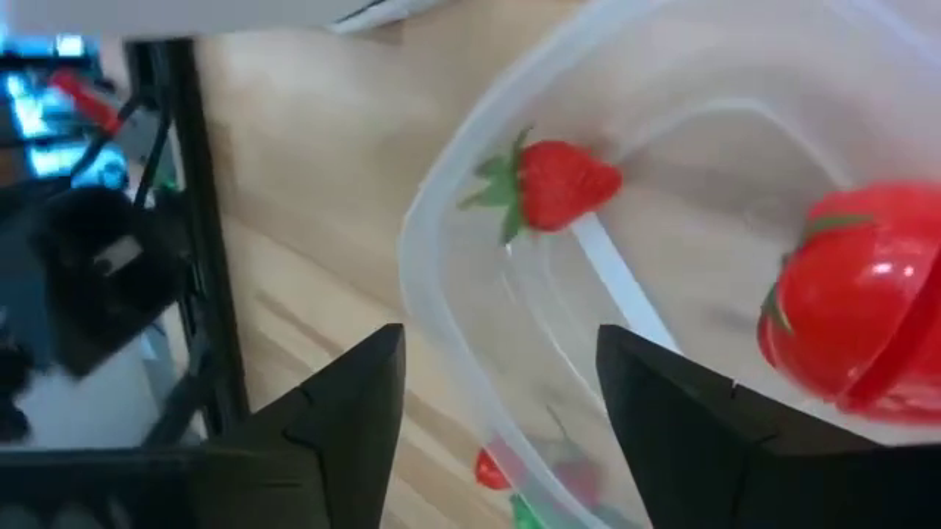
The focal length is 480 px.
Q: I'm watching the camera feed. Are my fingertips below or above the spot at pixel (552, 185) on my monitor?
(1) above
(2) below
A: (2)
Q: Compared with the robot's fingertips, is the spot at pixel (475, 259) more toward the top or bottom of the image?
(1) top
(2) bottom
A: (1)
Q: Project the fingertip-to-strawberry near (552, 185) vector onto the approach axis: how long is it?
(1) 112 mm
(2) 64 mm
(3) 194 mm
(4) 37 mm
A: (2)
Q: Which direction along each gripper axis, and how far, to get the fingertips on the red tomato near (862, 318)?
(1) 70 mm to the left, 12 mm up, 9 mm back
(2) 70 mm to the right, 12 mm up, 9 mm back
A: (2)
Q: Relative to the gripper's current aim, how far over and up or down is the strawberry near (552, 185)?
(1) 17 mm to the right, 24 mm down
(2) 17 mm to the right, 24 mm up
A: (2)
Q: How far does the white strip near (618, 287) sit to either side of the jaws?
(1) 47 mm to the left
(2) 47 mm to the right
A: (2)
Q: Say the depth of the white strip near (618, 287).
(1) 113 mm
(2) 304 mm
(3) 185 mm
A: (3)
